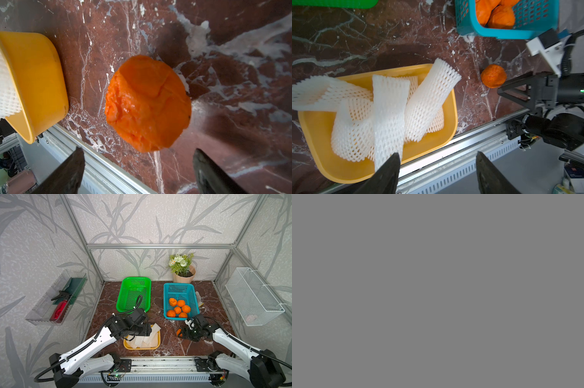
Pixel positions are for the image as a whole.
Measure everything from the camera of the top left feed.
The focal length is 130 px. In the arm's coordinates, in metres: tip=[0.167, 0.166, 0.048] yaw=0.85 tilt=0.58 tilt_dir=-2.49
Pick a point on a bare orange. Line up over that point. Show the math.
Bare orange: at (148, 104)
Spot straight below the gripper: (162, 119)
Offset right in the picture ≈ 0.010 m (measured in the arm's xy plane; from this camera angle, the point appears left of the landing spot)
Offset up in the picture ≈ 0.045 m
Picture right, in the arm's axes = (cos(yaw), sin(yaw)) = (cos(0.85), sin(0.85)) = (0.660, 0.751)
Picture up, in the arm's axes = (-sin(yaw), cos(yaw)) = (-0.751, 0.660)
Move = offset right × picture right + offset up × picture up = 0.010 × (0.660, 0.751) + 0.045 × (-0.751, 0.660) = (-0.027, 0.037) m
Target = tip + move = (0.167, 0.166) + (-0.027, 0.037) = (0.140, 0.203) m
Length of the move = √((-0.027)² + 0.037²) = 0.046 m
Lined up already (within 0.02 m)? 0.046 ≥ 0.02, so no
